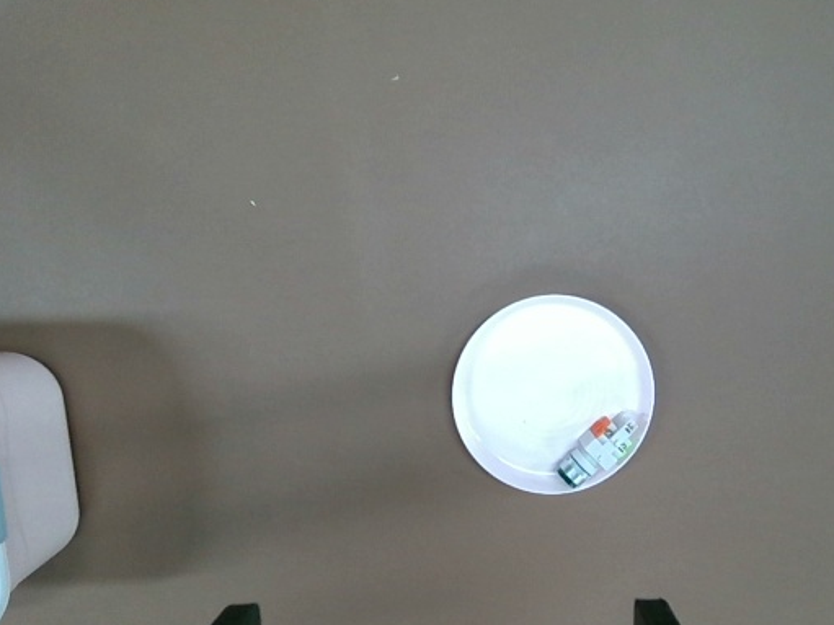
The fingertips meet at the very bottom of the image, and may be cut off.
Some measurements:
How far should I advance the hand so its fingertips are level with the plate @ [554, 364]? Roughly is fine.
=> around 17 inches
Which direction and how far sideways to align the fingertips with the plate @ [554, 364]? Roughly is fine.
=> right 3 inches
In the wrist cam view, is the plate @ [554, 364] up or down from where the gripper points, and by how much? Roughly is fine.
=> up 1 inch
